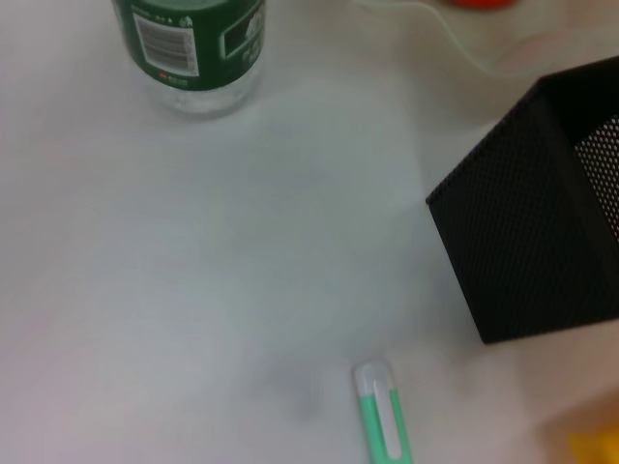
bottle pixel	<191, 49>
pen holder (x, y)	<542, 222>
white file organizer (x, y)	not in the image
